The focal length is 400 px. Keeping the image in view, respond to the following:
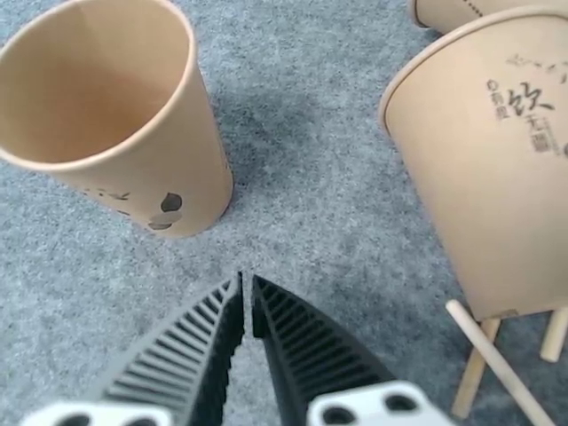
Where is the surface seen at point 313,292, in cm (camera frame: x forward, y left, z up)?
(15.3, -1.2, -3.0)

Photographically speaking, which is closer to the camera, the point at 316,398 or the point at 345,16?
the point at 316,398

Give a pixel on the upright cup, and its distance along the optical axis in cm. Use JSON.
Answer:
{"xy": [98, 116], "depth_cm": 15.7}

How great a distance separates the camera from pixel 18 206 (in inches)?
7.53

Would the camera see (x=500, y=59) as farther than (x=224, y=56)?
No

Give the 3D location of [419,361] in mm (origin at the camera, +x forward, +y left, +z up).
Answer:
(139, -47, -51)

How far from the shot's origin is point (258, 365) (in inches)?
5.79

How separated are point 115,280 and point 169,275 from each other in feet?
0.078

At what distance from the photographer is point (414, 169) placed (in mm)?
135

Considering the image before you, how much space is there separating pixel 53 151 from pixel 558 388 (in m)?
0.184

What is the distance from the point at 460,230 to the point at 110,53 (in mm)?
129

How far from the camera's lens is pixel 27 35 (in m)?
0.123

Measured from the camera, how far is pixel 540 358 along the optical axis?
0.132m

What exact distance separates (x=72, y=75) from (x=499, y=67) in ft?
0.443

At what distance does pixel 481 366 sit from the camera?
0.130 metres

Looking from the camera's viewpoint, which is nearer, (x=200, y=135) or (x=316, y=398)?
(x=316, y=398)

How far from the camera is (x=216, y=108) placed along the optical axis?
0.192m

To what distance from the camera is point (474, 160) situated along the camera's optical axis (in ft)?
0.372
